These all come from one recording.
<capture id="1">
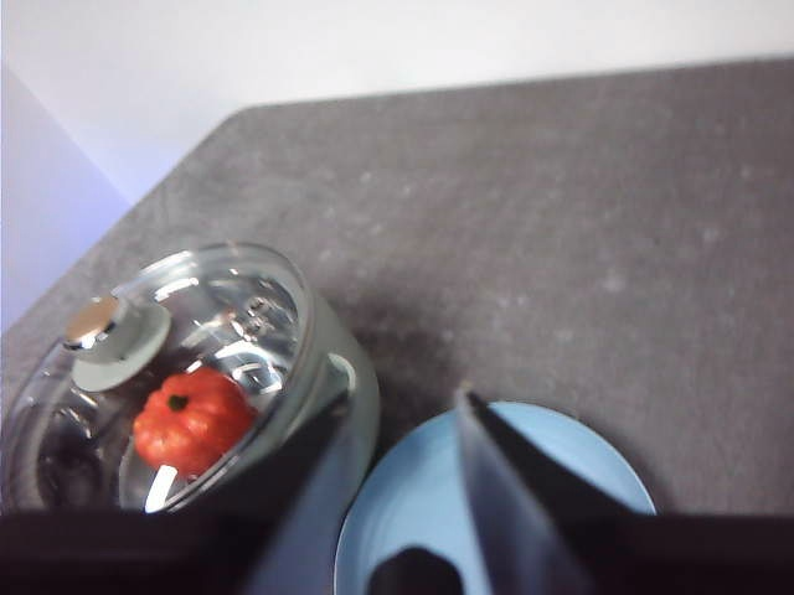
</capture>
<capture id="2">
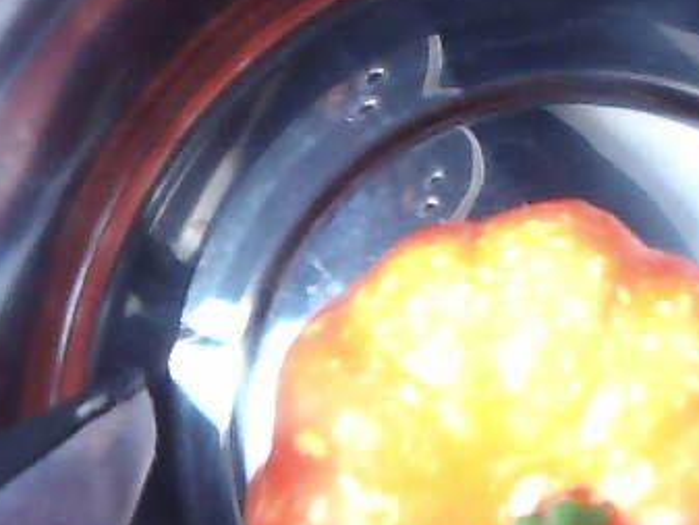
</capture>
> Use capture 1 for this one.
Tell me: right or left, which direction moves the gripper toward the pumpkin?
left
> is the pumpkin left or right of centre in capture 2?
right
